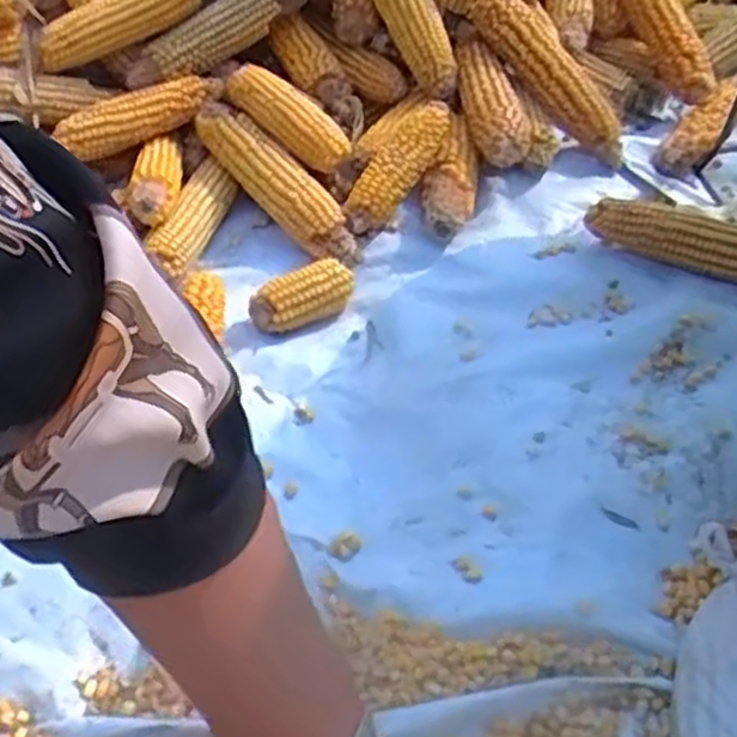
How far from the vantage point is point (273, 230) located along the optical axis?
31.84 inches

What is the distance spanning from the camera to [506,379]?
2.243 ft

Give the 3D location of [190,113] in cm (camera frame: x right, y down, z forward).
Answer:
(-16.7, -24.0, 80.4)

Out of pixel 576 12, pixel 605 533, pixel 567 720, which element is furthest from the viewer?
pixel 576 12

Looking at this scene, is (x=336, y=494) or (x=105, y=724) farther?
(x=336, y=494)

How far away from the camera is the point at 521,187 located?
82.3 cm

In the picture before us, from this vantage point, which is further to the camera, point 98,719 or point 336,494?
point 336,494

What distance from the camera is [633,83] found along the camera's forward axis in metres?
0.915

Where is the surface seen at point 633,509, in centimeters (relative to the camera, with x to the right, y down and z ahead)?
(17.3, 9.1, 60.2)

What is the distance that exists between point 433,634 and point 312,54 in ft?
1.815

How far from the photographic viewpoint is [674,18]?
2.917 ft

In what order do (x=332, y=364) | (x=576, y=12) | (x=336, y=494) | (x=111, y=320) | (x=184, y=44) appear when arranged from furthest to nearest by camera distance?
(x=576, y=12) → (x=184, y=44) → (x=332, y=364) → (x=336, y=494) → (x=111, y=320)

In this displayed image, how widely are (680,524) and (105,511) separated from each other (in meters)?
0.434

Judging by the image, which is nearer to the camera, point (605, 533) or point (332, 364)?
point (605, 533)

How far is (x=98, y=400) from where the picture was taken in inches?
9.95

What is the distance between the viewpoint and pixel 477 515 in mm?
611

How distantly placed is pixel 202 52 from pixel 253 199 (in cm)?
15.6

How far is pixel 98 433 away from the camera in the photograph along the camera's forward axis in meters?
0.255

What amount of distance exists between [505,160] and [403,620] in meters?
0.416

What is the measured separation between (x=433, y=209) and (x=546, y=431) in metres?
0.230

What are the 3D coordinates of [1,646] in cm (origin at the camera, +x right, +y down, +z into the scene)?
(-23.9, 18.1, 57.6)

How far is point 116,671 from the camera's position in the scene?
567 millimetres

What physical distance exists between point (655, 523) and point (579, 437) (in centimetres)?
8.4
